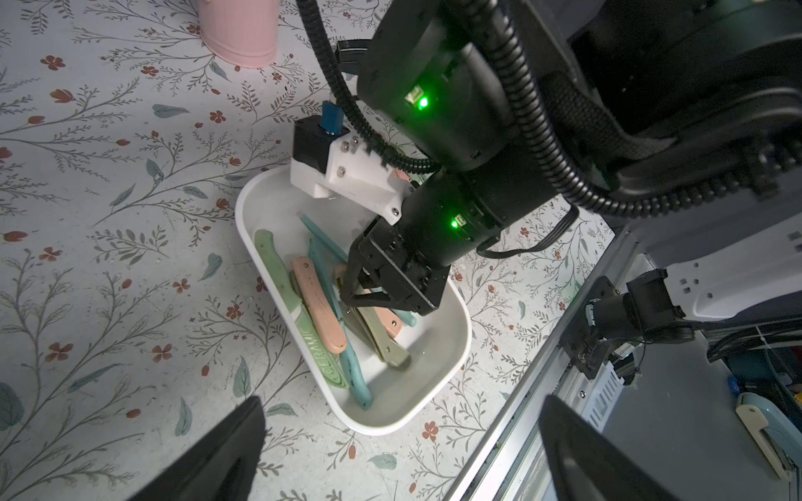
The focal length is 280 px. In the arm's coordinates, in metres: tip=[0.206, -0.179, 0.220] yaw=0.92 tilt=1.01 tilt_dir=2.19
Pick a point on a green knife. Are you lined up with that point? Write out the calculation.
Green knife: at (263, 239)
Where the gripper would land, going straight down: (308, 405)
Gap right in the image ≈ -0.068 m
Gap up in the image ≈ 0.143 m
Image right, in the arm's axes = (cos(yaw), sin(yaw)) = (cos(0.92), sin(0.92)) = (0.606, 0.796)
Image up, in the arm's axes = (-sin(yaw), cos(yaw)) = (-0.796, 0.606)
Move = gap right · image right + gap up · image up = -0.068 · (0.606, 0.796) + 0.143 · (-0.796, 0.606) = (-0.155, 0.033) m
Target = tip + move = (0.206, -0.179) + (-0.155, 0.033) = (0.051, -0.146) m
Distance to move = √((-0.155)² + 0.033²) = 0.158 m
Lined up (within 0.02 m)? 0.158 ≥ 0.02, so no
